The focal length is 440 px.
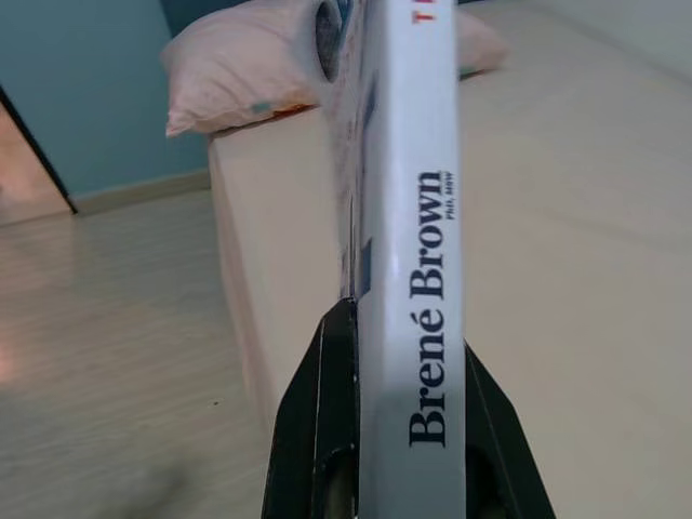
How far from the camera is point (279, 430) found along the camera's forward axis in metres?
0.069

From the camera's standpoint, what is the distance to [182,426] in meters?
0.913

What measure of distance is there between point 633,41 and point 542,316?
28.75 inches

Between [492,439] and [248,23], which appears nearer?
[492,439]

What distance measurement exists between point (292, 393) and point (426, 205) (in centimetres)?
3.8

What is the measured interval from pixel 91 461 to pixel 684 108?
1315 millimetres

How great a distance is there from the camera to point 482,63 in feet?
2.690

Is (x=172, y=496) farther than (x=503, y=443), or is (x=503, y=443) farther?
(x=172, y=496)

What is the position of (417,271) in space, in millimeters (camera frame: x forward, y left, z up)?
(64, -11, -3)

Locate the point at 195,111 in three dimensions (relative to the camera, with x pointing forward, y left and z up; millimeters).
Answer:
(792, 270, 256)

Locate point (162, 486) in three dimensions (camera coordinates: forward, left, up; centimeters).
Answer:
(83.0, 34.6, -44.1)

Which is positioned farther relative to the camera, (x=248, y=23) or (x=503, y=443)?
(x=248, y=23)

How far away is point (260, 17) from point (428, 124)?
0.897 m

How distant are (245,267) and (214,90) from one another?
39.1cm

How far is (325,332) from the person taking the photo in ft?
0.271

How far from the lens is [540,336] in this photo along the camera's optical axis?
1.461ft

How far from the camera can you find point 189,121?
0.785 metres

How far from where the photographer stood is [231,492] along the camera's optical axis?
2.650ft

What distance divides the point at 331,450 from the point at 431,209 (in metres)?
0.039

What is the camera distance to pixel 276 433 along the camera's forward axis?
6.9 cm

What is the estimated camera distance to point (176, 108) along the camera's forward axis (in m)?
0.775
